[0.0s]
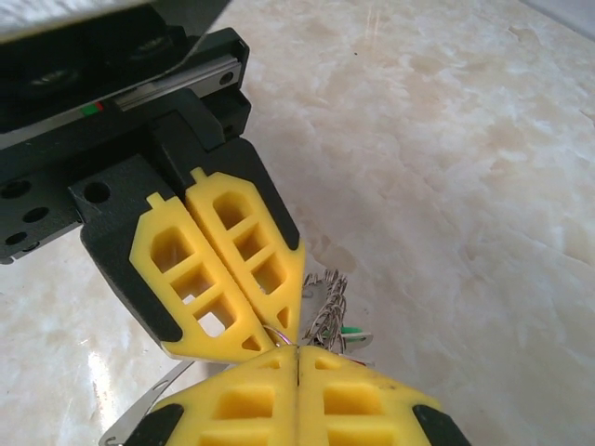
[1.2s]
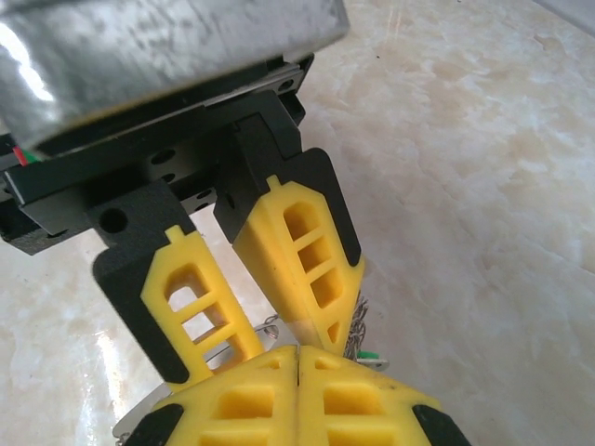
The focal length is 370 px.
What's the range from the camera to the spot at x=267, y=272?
12.8 centimeters
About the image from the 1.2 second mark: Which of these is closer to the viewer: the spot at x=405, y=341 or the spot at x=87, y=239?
the spot at x=405, y=341
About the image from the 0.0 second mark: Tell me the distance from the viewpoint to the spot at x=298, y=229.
31.0 centimeters
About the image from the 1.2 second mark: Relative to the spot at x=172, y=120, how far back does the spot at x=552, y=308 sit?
17.7 centimeters
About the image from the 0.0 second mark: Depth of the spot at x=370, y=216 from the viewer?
31.5 centimeters
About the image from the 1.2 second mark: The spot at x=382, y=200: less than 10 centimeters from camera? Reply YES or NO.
NO
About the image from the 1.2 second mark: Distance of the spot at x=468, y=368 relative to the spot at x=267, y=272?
19.6 centimeters
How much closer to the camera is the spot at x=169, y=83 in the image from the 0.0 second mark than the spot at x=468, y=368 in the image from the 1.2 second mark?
13.6 centimeters
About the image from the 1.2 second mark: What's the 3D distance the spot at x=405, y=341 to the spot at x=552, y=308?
11.6 centimeters
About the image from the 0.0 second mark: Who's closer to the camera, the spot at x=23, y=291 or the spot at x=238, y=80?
the spot at x=238, y=80
